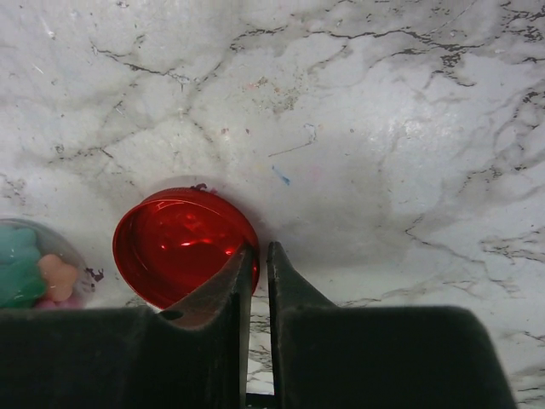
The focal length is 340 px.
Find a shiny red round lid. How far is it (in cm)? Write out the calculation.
Location: (176, 239)
Edges: (115, 260), (253, 229)
Span in the image = sqrt((253 - 115)**2 + (260 - 229)**2) = 141 px
True span ~ 6.5 cm
Distance = focal length * true span / span in the image = 340 * 6.5 / 141 = 15.7 cm
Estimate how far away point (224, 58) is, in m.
0.115
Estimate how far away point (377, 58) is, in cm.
11.0
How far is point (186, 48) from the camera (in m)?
0.114
